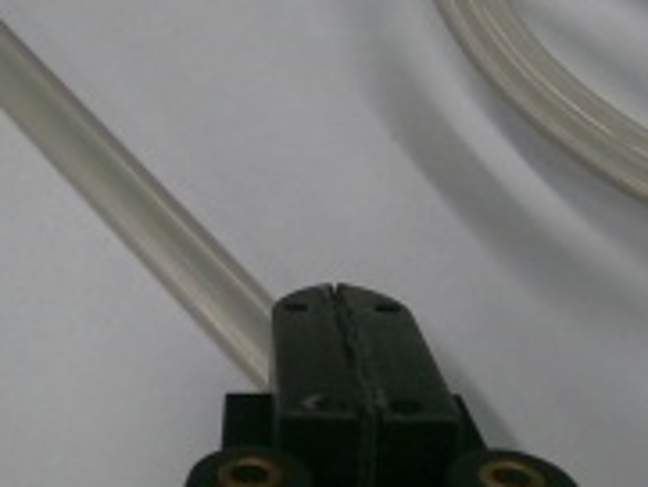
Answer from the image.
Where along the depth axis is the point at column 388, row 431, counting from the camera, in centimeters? Estimated at 7.1 centimeters.
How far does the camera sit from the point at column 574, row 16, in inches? 6.2 inches or so.
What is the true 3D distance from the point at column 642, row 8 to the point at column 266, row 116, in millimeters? Approximately 75 millimeters.
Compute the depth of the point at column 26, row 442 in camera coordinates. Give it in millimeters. Its depth is about 125 millimeters.
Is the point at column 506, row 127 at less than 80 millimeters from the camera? Nope
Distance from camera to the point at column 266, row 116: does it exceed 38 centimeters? Nope
